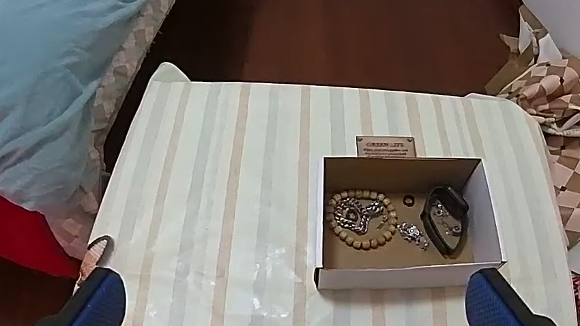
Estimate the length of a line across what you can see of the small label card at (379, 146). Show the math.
Real size ≈ 7.6 cm
Edge pixels: (356, 146), (415, 146)
Size in the image = 415 - 356 = 59 px
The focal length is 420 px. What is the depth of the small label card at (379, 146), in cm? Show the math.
Depth = focal length × real size / size in the image = 420 × 7.6 / 59 = 54.1 cm
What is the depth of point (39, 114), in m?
0.446
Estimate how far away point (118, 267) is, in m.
0.436
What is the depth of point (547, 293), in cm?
39.6
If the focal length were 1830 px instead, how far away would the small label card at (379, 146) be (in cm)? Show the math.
Depth = focal length × real size / size in the image = 1830 × 7.6 / 59 = 235.7 cm
